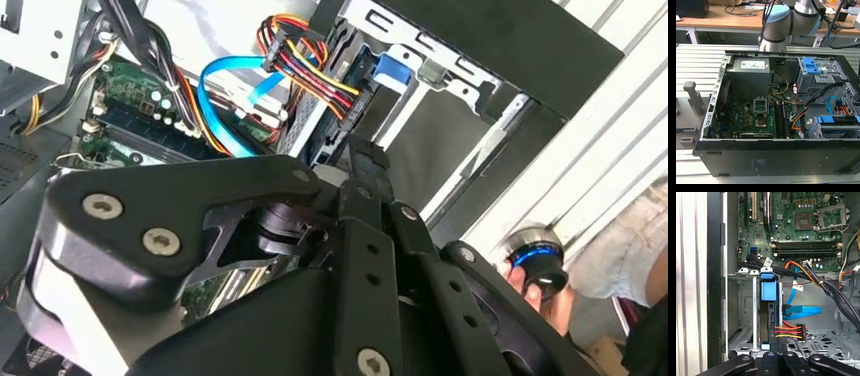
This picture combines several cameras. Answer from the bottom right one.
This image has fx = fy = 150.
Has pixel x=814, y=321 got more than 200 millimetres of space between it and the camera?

Yes.

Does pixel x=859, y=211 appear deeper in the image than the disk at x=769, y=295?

Yes.

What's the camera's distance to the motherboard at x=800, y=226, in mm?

I'd estimate 364 millimetres.

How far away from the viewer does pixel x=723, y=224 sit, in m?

About 0.217 metres.

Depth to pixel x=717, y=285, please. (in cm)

It's 20.9 centimetres away.

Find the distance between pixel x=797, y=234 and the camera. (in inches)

14.4 inches.

